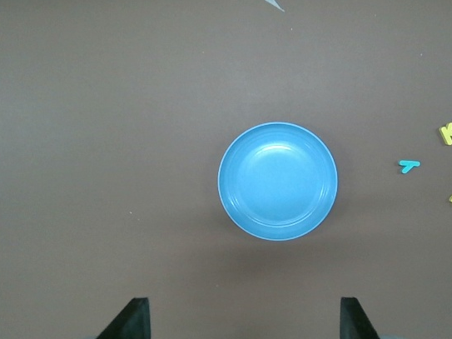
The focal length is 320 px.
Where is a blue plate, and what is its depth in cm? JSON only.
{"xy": [277, 181], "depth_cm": 55.1}
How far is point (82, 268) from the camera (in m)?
0.59
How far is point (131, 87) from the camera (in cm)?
54.3
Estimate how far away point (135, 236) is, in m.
0.58
